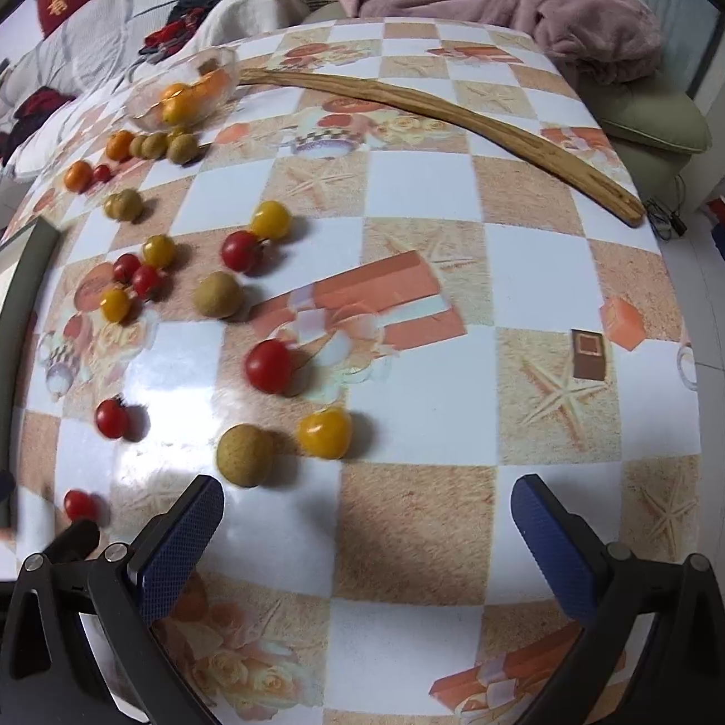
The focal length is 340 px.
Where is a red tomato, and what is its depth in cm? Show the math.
Position in the image: (267, 366)
Edge pixels: (268, 339), (268, 392)
Span in pixels = 392 - 339 = 53 px
Physical span ≈ 2.3 cm
Depth = focal length * physical span / span in pixels = 340 * 2.3 / 53 = 14.8 cm
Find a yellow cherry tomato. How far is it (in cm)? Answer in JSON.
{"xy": [270, 222], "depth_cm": 16.1}
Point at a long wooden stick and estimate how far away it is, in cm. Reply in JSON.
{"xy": [524, 144], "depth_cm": 17.0}
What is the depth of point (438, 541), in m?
0.130
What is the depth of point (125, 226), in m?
0.201
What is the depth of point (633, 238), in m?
0.156
